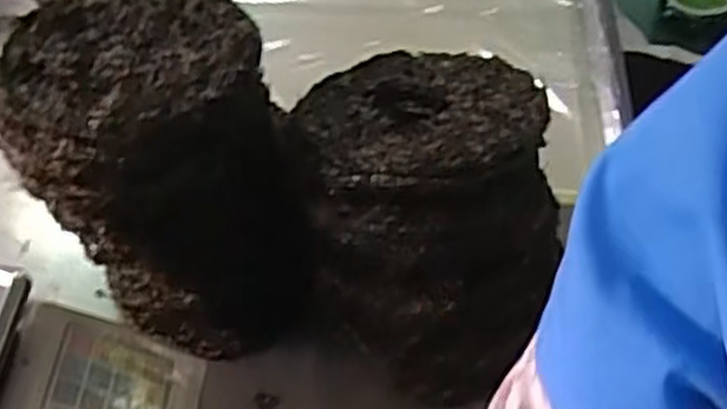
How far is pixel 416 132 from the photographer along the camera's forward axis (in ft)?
2.27

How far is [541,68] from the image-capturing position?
1.05m

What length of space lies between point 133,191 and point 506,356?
1.169 feet

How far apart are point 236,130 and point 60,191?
143 mm

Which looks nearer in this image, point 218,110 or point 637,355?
point 637,355

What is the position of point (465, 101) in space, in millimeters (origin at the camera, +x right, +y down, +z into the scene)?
(85, -85, 720)

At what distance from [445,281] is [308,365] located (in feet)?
0.59

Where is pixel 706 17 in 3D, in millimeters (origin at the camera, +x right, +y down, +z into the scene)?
(1049, -575, 2693)

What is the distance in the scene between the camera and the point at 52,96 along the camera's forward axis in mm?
628

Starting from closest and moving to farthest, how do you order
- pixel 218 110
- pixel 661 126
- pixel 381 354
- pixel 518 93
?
pixel 661 126 → pixel 218 110 → pixel 518 93 → pixel 381 354

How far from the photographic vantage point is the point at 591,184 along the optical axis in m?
0.33

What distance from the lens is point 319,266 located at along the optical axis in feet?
2.41

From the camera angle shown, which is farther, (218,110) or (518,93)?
(518,93)

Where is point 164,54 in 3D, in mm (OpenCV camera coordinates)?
(-151, -114, 645)

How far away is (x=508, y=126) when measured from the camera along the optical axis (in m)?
0.67

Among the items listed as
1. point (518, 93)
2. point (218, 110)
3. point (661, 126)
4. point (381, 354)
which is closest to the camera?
point (661, 126)

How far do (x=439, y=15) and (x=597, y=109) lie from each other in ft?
1.18

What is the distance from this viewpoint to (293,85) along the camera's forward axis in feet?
3.97

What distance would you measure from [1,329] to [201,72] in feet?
0.76

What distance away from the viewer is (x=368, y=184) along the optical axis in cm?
63.9

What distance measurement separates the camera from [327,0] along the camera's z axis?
129.9 cm

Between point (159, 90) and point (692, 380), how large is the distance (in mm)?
430

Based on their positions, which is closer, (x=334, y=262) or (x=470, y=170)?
(x=470, y=170)
